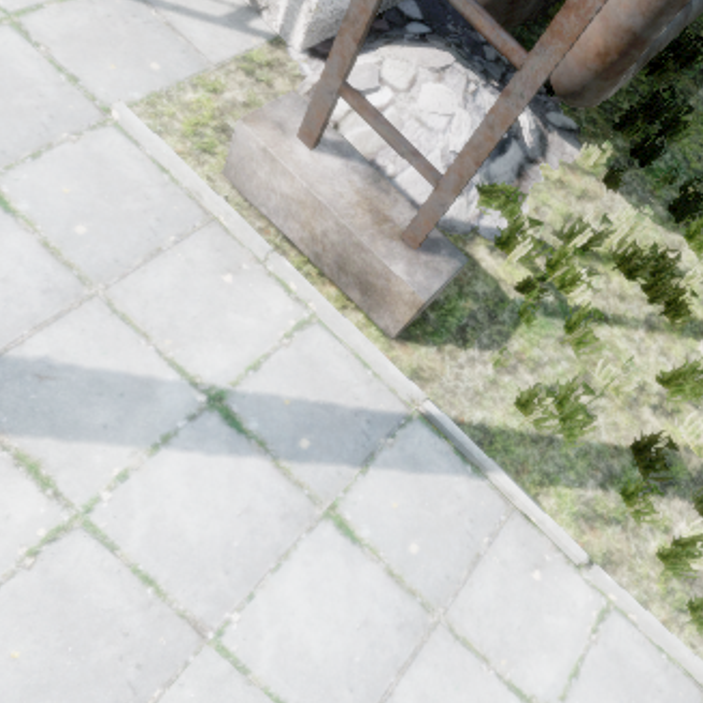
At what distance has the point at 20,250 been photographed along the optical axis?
4.52 meters

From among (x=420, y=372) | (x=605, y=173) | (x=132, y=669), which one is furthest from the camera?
(x=605, y=173)

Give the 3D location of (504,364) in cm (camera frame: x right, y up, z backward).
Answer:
(123, -11, -533)

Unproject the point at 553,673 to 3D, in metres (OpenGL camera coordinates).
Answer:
(1.37, -2.17, -4.44)

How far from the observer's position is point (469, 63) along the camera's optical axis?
21.3 ft

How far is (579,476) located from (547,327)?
51.4 inches

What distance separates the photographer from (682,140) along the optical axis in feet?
25.4

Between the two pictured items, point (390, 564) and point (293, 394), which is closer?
point (390, 564)

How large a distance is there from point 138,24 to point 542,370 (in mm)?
4185

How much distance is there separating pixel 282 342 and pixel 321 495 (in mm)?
1092

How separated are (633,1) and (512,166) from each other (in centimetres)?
203

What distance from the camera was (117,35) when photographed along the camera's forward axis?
550 centimetres

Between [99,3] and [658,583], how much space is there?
6.18 m

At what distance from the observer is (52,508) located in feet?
12.9

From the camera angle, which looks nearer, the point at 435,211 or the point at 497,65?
the point at 435,211

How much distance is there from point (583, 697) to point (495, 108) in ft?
12.5

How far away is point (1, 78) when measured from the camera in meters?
5.00

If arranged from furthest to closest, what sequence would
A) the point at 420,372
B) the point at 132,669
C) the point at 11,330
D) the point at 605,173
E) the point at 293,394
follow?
the point at 605,173
the point at 420,372
the point at 293,394
the point at 11,330
the point at 132,669

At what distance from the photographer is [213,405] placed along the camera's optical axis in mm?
4485

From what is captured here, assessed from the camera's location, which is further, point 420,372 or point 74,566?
point 420,372

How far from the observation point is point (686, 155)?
7.63m

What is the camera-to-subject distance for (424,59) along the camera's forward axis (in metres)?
5.87

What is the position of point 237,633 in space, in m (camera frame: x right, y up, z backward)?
(-0.62, -1.59, -3.95)
